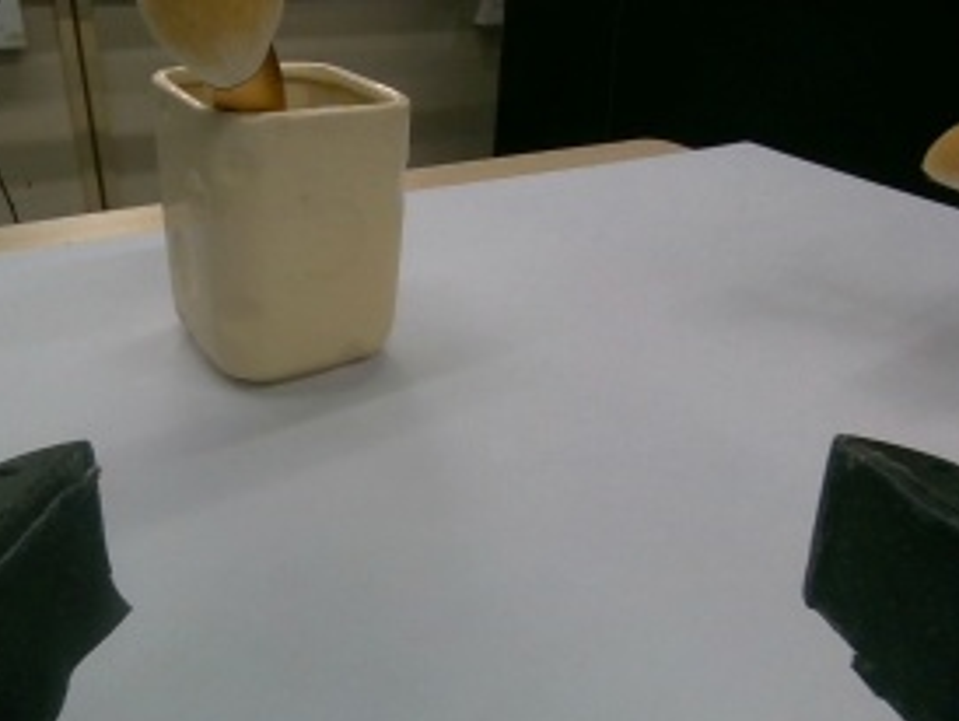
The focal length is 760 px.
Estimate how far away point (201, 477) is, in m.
0.267
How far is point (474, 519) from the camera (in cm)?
25.7
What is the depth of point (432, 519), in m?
0.256
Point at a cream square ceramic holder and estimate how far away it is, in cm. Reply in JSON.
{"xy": [285, 218], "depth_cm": 27.2}
